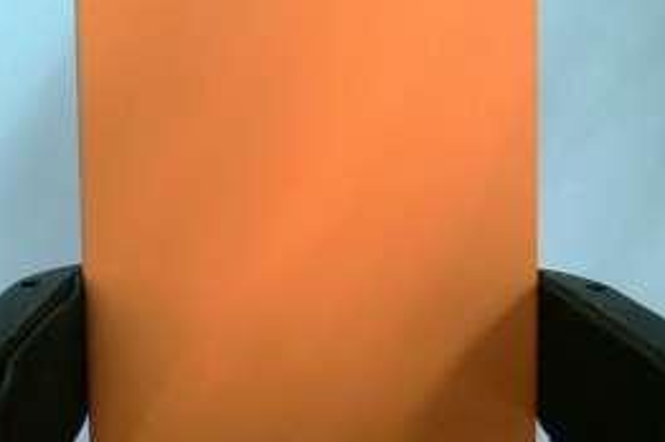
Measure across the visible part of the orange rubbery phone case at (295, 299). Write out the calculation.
True span ≈ 6.9 cm
Edge pixels: (90, 299), (534, 299)
Span in pixels = 534 - 90 = 444 px
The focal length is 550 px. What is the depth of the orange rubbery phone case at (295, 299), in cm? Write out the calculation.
Distance from the camera = focal length * true span / span in pixels = 550 * 6.9 / 444 = 8.5 cm
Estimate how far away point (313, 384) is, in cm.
8.5
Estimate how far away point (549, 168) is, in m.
0.19
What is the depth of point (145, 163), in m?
0.08
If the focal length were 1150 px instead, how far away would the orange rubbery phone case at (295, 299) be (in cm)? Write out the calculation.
Distance from the camera = focal length * true span / span in pixels = 1150 * 6.9 / 444 = 17.9 cm
